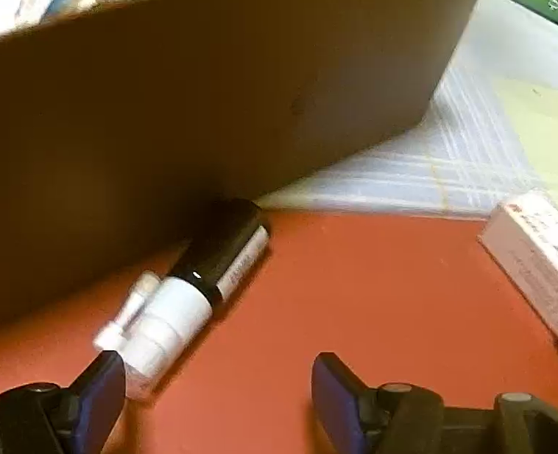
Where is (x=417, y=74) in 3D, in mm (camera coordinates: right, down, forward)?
(69, -75, 258)

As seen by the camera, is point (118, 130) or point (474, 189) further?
point (474, 189)

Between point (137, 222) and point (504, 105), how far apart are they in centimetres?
27.1

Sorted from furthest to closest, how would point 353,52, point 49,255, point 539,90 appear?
point 539,90, point 353,52, point 49,255

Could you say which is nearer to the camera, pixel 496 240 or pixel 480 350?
pixel 480 350

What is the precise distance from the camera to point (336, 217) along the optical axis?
255 mm

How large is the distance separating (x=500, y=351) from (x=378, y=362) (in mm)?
61

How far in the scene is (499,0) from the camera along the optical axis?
1.540 ft

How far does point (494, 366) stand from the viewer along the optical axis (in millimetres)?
220

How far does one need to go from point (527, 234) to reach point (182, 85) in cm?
17.1

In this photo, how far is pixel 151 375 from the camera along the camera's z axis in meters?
0.174

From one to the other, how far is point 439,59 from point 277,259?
0.132 meters

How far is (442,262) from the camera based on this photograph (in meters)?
0.251

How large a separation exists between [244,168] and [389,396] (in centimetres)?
12.8

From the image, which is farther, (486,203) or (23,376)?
(486,203)

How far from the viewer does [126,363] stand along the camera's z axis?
0.562 ft

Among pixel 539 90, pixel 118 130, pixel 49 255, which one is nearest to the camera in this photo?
pixel 118 130

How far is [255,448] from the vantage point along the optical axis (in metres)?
0.179

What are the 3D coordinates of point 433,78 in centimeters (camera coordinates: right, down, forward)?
(8.3, -7.8, 27.7)

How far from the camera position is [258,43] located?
0.164m

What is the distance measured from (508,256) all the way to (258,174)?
0.417 ft

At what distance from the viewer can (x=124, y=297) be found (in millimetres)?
205

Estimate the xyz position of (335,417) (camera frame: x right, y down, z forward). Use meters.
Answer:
(0.014, 0.043, 0.121)
